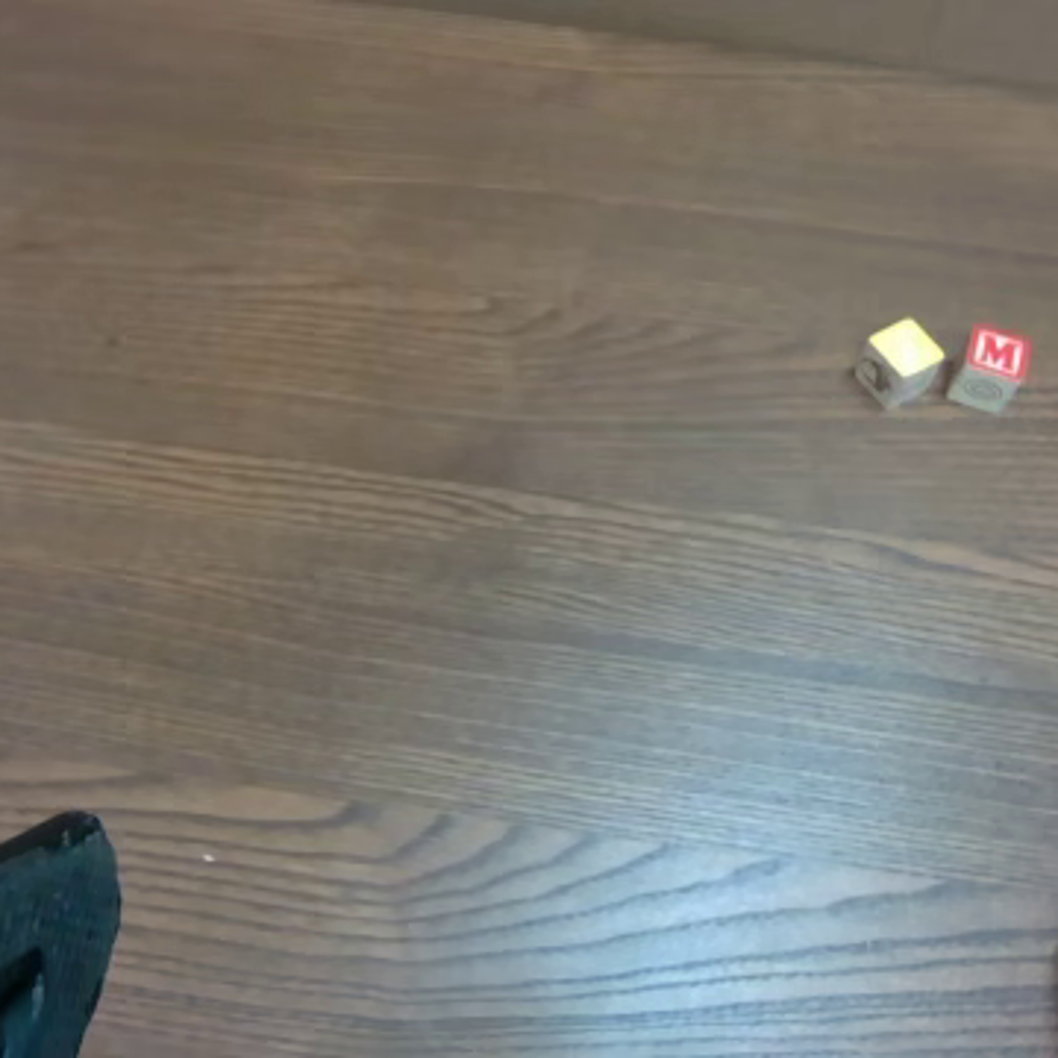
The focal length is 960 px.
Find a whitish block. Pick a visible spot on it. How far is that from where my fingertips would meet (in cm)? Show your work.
Where the fingertips would meet: pixel (590, 868), depth ~ 9.5 cm
Whitish block: pixel (900, 362), depth ~ 49.1 cm
Forward = object depth - fingertip depth = 49.1 - 9.5 = 39.6 cm
Right of the fingertips ~ 15.6 cm
Down from the fingertips ~ -12.0 cm
Straight-line distance = sqrt(forward**2 + right**2 + down**2) = sqrt(39.6**2 + 15.6**2 + (-12.0)**2) = 44.2 cm
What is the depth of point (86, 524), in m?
0.456
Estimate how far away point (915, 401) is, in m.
0.518
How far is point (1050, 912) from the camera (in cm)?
39.7
